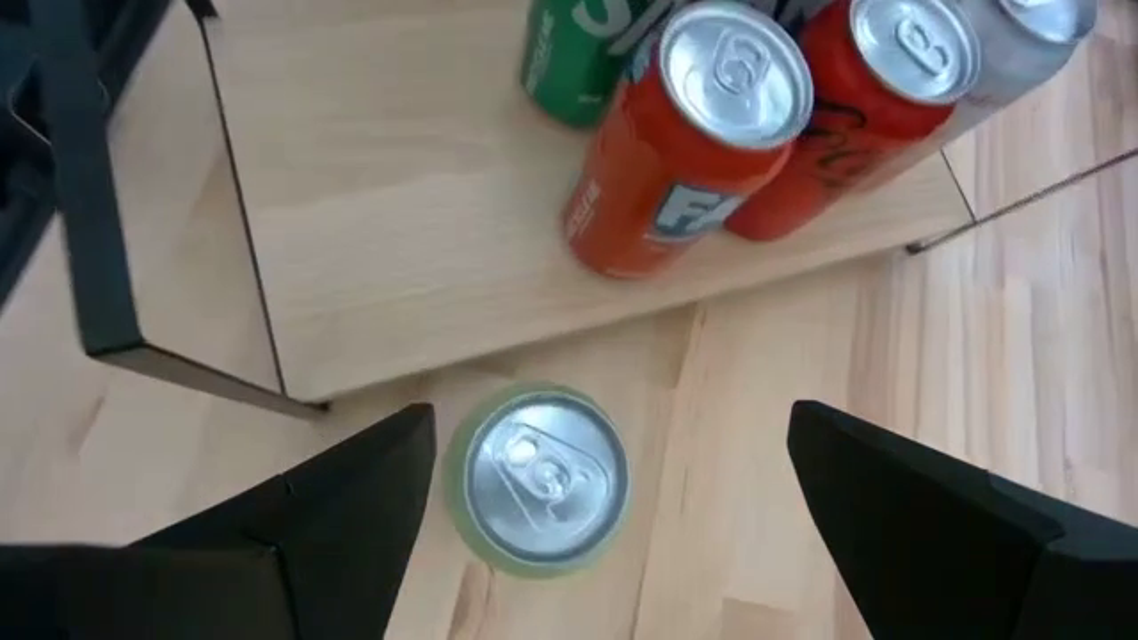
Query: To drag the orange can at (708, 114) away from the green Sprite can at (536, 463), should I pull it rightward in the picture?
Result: yes
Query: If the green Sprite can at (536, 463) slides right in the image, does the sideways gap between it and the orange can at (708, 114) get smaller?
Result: yes
